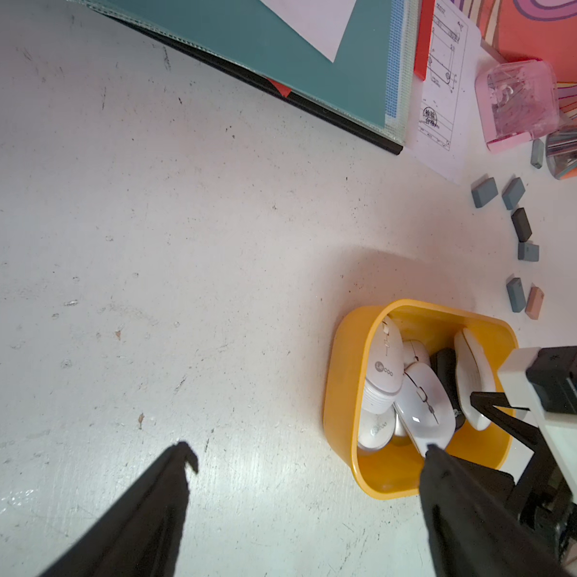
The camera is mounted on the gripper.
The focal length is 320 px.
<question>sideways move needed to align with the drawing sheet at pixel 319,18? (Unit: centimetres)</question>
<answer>1.4 centimetres right, more or less.</answer>
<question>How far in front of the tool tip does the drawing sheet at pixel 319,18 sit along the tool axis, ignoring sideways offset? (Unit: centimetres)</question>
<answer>It's 27.0 centimetres.</answer>
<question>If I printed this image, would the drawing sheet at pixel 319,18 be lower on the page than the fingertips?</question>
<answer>No.</answer>
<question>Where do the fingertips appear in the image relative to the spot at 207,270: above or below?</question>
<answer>In the image, the fingertips are below the spot at 207,270.</answer>
